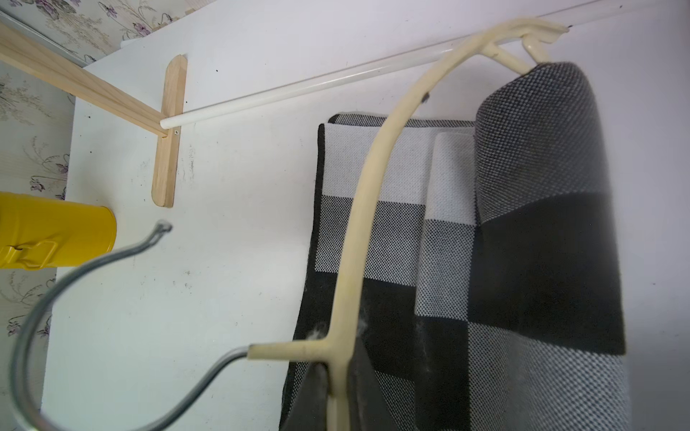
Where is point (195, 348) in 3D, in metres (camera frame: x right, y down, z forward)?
(-0.179, 0.157, 0.298)

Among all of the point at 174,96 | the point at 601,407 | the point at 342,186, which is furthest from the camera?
the point at 174,96

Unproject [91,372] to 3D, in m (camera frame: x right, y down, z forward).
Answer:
(-0.361, 0.218, 0.350)

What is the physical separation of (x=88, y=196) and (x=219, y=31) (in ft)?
1.12

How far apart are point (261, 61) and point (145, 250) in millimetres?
303

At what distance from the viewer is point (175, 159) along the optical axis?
13.96 inches

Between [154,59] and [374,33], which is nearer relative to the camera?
[374,33]

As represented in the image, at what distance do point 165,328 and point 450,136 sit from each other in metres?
0.41

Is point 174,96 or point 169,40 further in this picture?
point 169,40

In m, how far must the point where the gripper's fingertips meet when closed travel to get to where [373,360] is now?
0.15

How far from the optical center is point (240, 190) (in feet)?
1.02

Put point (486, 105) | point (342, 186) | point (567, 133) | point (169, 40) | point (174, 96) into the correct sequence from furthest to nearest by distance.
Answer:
point (169, 40)
point (174, 96)
point (342, 186)
point (486, 105)
point (567, 133)

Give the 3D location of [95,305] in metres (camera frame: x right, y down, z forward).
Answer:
(-0.374, 0.132, 0.368)

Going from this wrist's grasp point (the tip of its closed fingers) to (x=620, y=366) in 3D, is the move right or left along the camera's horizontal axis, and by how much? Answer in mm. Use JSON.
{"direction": "right", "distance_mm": 129}

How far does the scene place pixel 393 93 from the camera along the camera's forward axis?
0.27 metres

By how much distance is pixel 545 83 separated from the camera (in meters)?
0.14

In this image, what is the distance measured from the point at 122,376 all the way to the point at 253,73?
43.0 centimetres

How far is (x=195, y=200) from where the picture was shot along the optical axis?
333 millimetres

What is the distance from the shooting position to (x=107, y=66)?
0.45 meters

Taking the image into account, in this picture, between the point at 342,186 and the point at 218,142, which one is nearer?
the point at 342,186

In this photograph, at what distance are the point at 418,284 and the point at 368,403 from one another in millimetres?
166

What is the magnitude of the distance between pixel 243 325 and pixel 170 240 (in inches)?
6.44

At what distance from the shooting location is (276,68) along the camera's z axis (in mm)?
325

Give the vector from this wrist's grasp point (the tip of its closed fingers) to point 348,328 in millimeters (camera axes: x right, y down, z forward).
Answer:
(2, -13, -12)

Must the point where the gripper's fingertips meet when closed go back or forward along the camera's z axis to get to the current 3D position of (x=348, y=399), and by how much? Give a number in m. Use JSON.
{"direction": "back", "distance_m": 0.022}

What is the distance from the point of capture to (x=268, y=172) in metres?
0.30

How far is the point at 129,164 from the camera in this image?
0.39 meters
